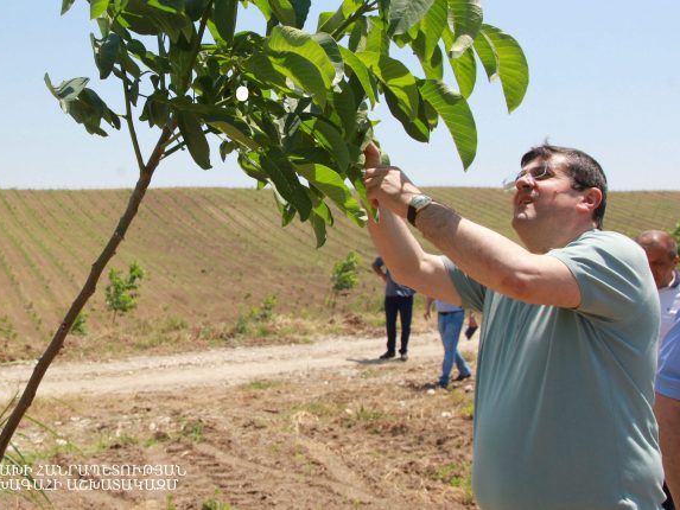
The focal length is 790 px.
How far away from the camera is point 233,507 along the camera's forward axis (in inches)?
204

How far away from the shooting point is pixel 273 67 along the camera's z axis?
5.06 ft

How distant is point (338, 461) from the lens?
639 centimetres

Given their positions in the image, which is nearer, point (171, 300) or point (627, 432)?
point (627, 432)

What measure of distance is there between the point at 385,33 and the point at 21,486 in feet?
12.8

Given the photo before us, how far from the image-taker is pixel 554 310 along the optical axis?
2.01 metres

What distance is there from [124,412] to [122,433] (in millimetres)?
942

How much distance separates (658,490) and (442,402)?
6534 millimetres

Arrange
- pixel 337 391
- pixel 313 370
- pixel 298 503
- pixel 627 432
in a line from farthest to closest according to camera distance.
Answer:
pixel 313 370 > pixel 337 391 > pixel 298 503 > pixel 627 432

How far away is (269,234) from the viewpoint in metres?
38.9

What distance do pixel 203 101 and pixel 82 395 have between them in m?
8.11

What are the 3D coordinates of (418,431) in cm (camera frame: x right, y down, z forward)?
(72, 162, 722)

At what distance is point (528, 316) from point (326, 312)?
900 inches

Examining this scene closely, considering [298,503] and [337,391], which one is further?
[337,391]

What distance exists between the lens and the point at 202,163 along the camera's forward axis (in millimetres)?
1681

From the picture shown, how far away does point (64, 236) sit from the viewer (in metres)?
33.1

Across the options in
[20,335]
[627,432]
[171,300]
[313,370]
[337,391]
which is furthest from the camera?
[171,300]

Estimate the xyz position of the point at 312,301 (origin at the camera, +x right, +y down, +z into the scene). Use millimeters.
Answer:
(-993, 1706, 28567)

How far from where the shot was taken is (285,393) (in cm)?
922

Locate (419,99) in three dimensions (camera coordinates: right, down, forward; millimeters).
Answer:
(179, -352, 1772)

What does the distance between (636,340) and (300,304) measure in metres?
26.1

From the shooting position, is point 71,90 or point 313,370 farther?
point 313,370

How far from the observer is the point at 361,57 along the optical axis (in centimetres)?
163
